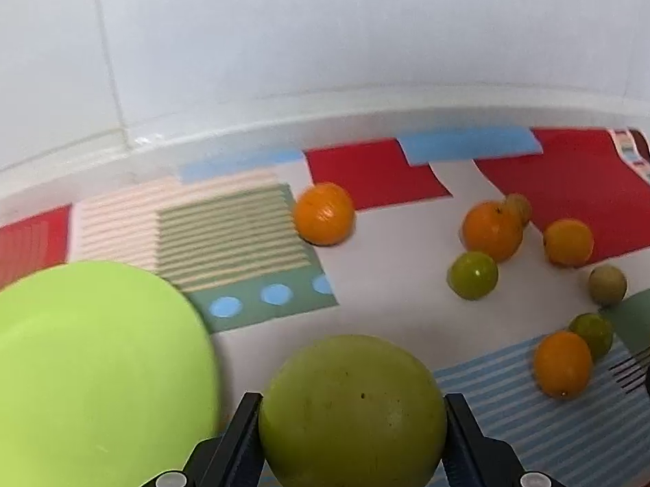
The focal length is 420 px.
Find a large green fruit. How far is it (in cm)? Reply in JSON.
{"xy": [351, 416], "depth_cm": 8.6}
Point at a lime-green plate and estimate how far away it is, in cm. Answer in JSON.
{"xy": [77, 385], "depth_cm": 19.0}
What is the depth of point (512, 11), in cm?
32.2
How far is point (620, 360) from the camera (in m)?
0.22
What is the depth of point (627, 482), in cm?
16.3
